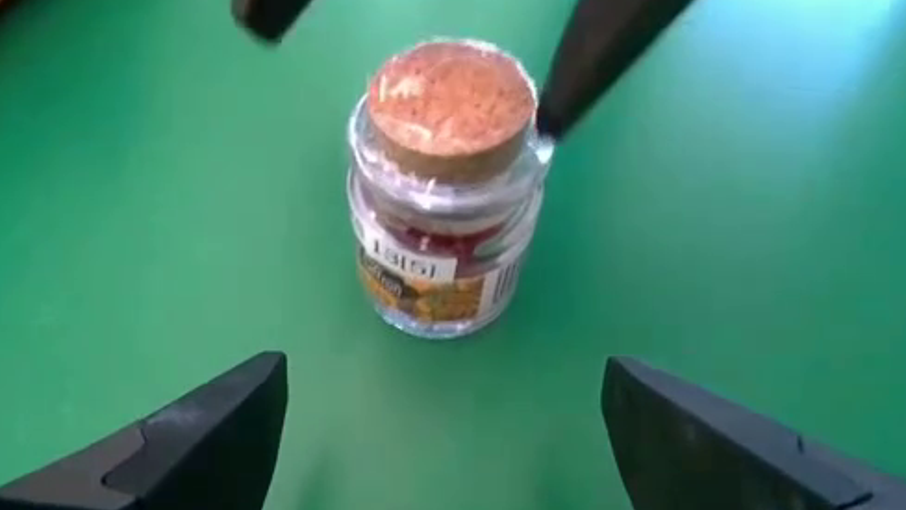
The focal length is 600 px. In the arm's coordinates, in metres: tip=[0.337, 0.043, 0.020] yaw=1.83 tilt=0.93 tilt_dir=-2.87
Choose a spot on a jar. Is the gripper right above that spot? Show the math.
Jar: at (449, 190)
Going straight down, the gripper lands at: (440, 435)
Offset right in the image ~ 0.000 m
Offset up in the image ~ 0.025 m
Image right, in the arm's axes = (cos(yaw), sin(yaw)) = (cos(1.83), sin(1.83)) = (-0.256, 0.967)
Image up, in the arm's axes = (-sin(yaw), cos(yaw)) = (-0.967, -0.256)
Move = offset right * image right + offset up * image up = 0.000 * (-0.256, 0.967) + 0.025 * (-0.967, -0.256) = (-0.024, -0.006) m
New position = tip + move = (0.337, 0.043) + (-0.024, -0.006) = (0.313, 0.037) m
Distance to move = sqrt((-0.024)**2 + (-0.006)**2) = 0.025 m
Lined up (within 0.02 m)? 0.025 >= 0.02, so no
